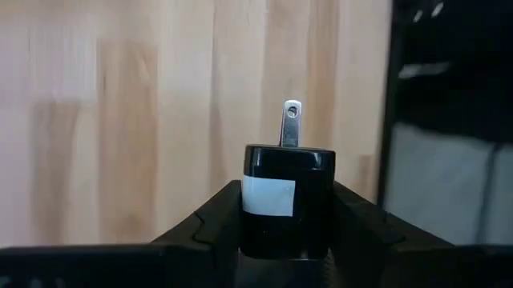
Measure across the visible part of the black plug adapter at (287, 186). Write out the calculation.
Physical size ≈ 5.7 cm
Opposite edges: (283, 258), (293, 100)
Apparent size = √((293 - 283)² + (258 - 100)²) = 158 px
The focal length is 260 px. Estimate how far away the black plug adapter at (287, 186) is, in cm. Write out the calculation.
Distance = focal length × physical size / apparent size = 260 × 5.7 / 158 = 9.4 cm
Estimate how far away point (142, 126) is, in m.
0.21
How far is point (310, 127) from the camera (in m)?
0.26
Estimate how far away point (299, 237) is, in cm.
8.9
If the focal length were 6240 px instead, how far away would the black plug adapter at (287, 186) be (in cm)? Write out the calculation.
Distance = focal length × physical size / apparent size = 6240 × 5.7 / 158 = 225.1 cm
